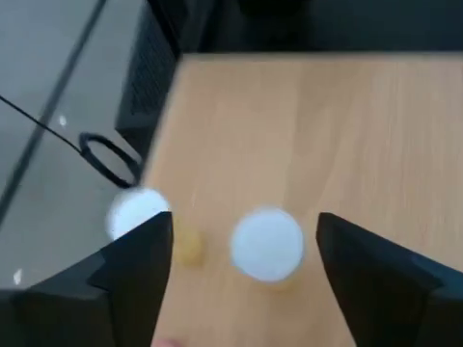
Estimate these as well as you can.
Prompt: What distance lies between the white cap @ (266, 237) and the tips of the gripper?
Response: 0.008 meters

